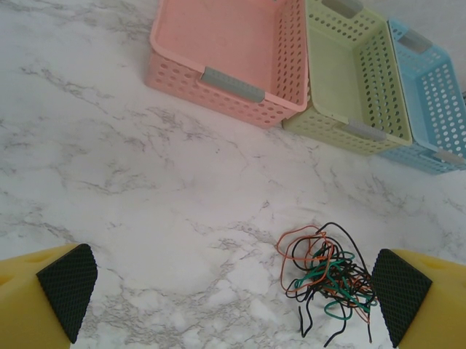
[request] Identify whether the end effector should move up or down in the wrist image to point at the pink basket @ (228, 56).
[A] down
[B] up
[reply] [B]
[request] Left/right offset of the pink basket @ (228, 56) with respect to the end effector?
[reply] left by 0.5 inches
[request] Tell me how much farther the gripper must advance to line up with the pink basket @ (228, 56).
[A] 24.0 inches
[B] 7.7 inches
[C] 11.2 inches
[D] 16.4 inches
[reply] [D]
